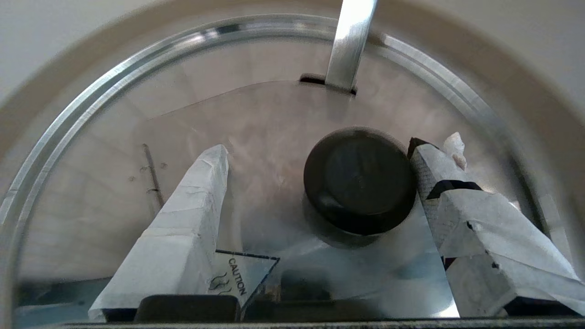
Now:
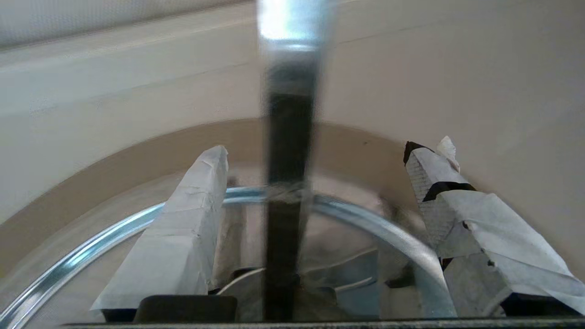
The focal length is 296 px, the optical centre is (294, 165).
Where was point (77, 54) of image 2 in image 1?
out of view
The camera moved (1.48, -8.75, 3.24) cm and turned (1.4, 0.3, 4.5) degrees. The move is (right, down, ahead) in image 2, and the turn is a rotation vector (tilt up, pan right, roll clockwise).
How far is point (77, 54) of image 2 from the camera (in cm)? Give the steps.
In image 1: out of view, so can't triangulate
Depth ≈ 14.8 cm
